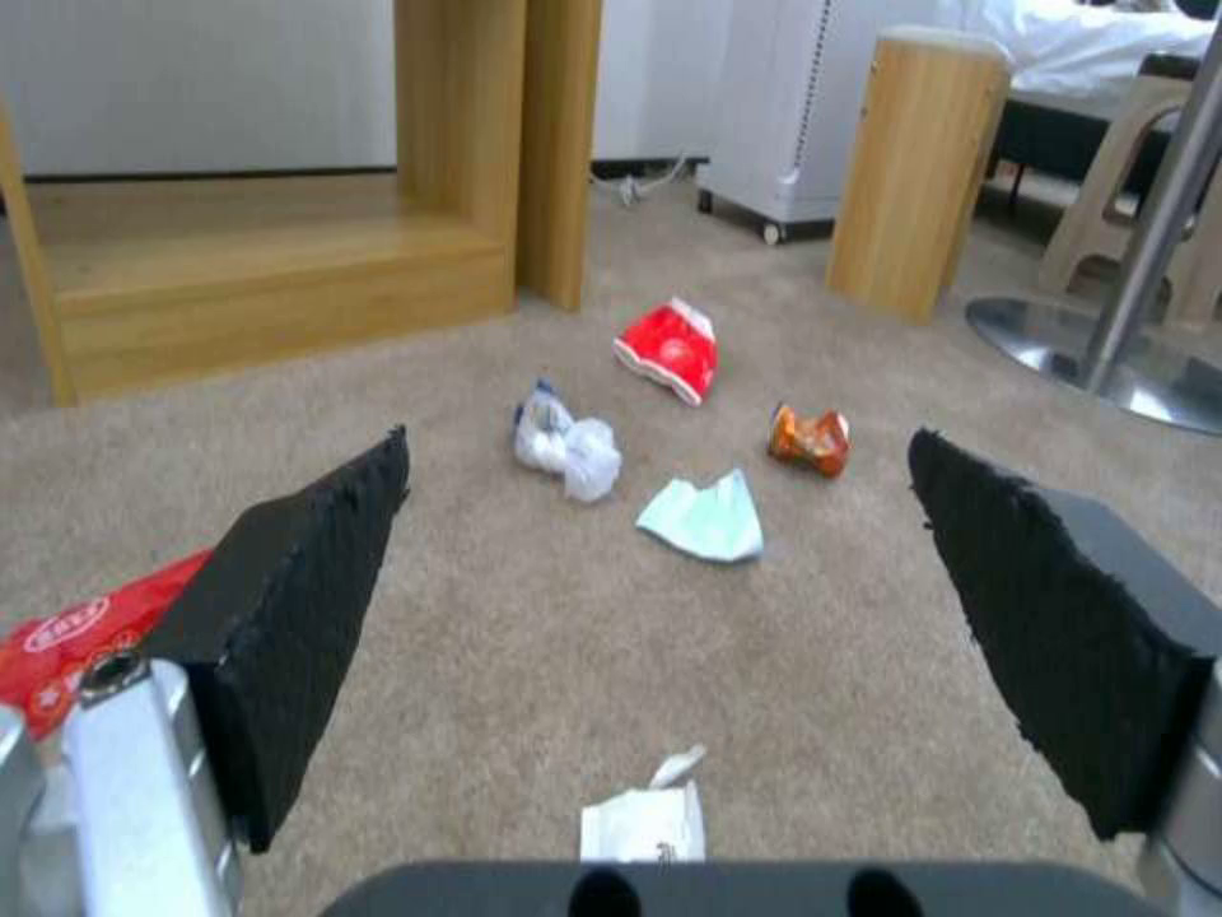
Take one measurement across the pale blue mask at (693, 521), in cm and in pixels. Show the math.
True span ≈ 11.7 cm
Edge pixels: (642, 529), (757, 512)
Apparent span = √((757 - 642)² + (529 - 512)²) = 116 px
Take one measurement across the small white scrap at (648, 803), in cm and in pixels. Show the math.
True span ≈ 7.4 cm
Edge pixels: (590, 805), (702, 803)
Apparent span = √((702 - 590)² + (805 - 803)²) = 112 px
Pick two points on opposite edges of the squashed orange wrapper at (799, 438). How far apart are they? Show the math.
True span ≈ 10.1 cm
Edge pixels: (767, 433), (852, 447)
Apparent span = √((852 - 767)² + (447 - 433)²) = 86 px
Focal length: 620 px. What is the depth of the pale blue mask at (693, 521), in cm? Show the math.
Distance from the camera = focal length × true span / apparent span = 620 × 11.7 / 116 = 62.5 cm
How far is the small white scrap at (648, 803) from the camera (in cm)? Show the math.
Distance from the camera = focal length × true span / apparent span = 620 × 7.4 / 112 = 41.0 cm
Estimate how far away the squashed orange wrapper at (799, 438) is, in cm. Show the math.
Distance from the camera = focal length × true span / apparent span = 620 × 10.1 / 86 = 72.8 cm
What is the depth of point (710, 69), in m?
2.055
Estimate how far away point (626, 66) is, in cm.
182.4
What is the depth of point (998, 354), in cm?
121.5
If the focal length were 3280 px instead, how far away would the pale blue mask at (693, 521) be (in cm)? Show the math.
Distance from the camera = focal length × true span / apparent span = 3280 × 11.7 / 116 = 330.8 cm
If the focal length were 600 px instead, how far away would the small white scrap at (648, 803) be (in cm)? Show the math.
Distance from the camera = focal length × true span / apparent span = 600 × 7.4 / 112 = 39.6 cm
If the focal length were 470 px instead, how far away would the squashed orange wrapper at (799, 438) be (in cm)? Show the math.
Distance from the camera = focal length × true span / apparent span = 470 × 10.1 / 86 = 55.2 cm
